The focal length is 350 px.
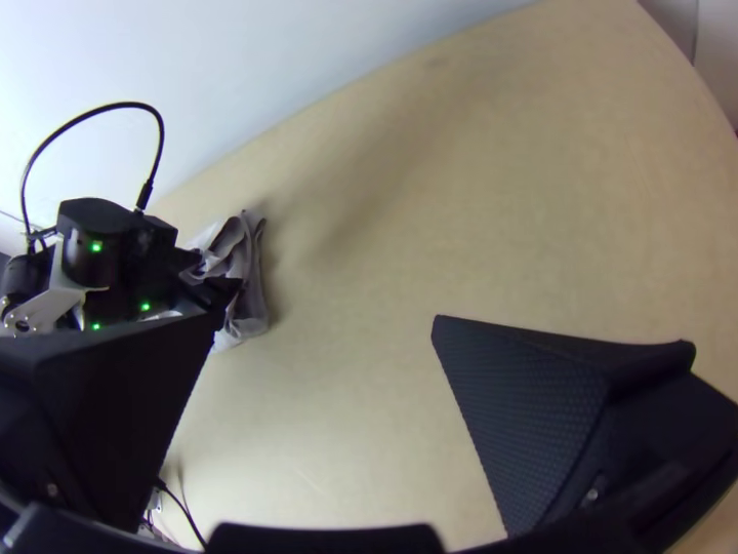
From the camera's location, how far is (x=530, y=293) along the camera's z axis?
28.6 cm

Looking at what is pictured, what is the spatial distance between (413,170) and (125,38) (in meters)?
0.46

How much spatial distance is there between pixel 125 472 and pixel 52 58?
64.2cm

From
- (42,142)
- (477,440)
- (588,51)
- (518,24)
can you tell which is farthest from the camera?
(42,142)

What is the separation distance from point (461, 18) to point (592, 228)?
357 millimetres

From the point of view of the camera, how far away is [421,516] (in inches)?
10.98

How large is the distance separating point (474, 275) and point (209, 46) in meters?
0.47

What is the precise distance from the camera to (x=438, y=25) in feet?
1.34

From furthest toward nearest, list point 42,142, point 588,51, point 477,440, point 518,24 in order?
1. point 42,142
2. point 518,24
3. point 588,51
4. point 477,440

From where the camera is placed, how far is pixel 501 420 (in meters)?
0.08

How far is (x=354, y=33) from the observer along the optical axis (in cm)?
41.5

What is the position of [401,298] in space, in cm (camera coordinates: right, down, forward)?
(3.2, 2.1, 35.3)

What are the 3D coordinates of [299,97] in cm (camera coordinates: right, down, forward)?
(-11.1, -29.9, 52.7)

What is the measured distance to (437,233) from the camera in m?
0.35

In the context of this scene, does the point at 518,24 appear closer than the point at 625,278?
No

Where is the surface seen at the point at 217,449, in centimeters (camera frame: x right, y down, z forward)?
(-21.0, 26.2, 43.9)

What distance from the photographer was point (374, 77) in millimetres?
449

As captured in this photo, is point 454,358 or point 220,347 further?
point 220,347

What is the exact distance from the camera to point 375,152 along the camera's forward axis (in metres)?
0.41

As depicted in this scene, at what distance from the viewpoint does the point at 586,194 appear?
0.892 feet

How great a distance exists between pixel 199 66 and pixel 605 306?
60.0 cm

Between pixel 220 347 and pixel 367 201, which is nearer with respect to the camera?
pixel 367 201

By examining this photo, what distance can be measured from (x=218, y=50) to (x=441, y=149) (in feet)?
1.17
